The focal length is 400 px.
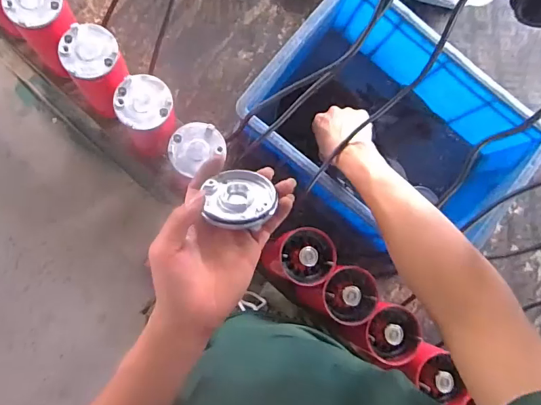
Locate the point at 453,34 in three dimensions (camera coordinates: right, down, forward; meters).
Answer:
(0.352, -0.328, 0.813)

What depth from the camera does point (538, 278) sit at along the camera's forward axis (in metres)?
0.81

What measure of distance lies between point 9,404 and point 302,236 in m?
1.39

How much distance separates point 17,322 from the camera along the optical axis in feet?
4.52

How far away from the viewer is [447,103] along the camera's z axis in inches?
28.79

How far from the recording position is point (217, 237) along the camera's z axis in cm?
37.7

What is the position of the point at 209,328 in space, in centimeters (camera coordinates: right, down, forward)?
(-5.5, 11.1, 35.1)

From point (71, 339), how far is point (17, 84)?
96.8 centimetres

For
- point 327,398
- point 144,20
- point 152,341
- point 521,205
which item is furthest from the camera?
point 521,205

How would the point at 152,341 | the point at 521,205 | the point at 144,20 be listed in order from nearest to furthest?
the point at 152,341, the point at 144,20, the point at 521,205

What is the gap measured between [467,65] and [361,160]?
0.823 feet

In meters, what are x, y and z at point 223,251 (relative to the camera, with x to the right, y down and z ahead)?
(-0.045, 0.046, 0.372)

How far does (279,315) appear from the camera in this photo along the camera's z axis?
60.9cm

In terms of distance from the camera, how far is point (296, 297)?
69.0cm

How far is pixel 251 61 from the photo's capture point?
73.6cm

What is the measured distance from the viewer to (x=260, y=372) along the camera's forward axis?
417mm

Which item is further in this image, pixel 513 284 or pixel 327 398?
pixel 513 284

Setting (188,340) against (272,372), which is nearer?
(188,340)

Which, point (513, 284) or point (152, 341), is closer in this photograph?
point (152, 341)

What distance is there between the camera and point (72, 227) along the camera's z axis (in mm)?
1444

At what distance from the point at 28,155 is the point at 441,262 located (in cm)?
151.1

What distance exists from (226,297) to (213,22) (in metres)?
0.56

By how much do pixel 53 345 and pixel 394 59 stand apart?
1.40 meters
